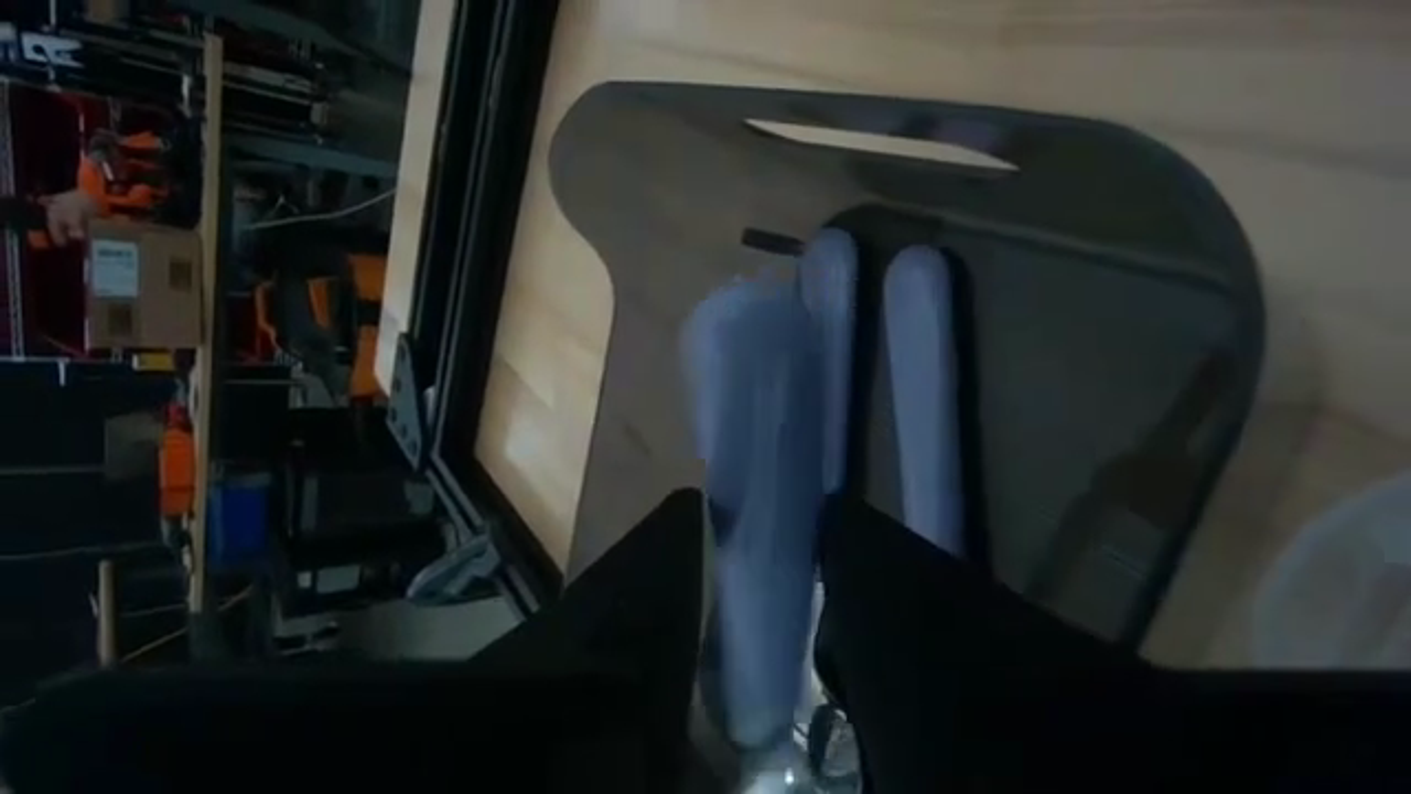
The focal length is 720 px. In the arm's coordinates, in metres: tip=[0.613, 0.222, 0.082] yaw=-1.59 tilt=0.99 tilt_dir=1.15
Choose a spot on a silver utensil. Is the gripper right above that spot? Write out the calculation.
Silver utensil: pixel (759, 378)
Going straight down, the gripper lands at: (776, 528)
Gap right in the image ~ 0.004 m
Gap up in the image ~ 0.022 m
Image right, in the arm's axes = (cos(yaw), sin(yaw)) = (cos(-1.59), sin(-1.59)) = (-0.019, -1.000)
Image up, in the arm's axes = (-sin(yaw), cos(yaw)) = (1.000, -0.019)
Move = gap right * image right + gap up * image up = 0.004 * (-0.019, -1.000) + 0.022 * (1.000, -0.019) = (0.022, -0.004) m
Goal = tip + move = (0.613, 0.222) + (0.022, -0.004) = (0.635, 0.218) m
Length of the move = sqrt(0.022**2 + (-0.004)**2) = 0.022 m
Lined up (within 0.02 m)? 0.022 >= 0.02, so no
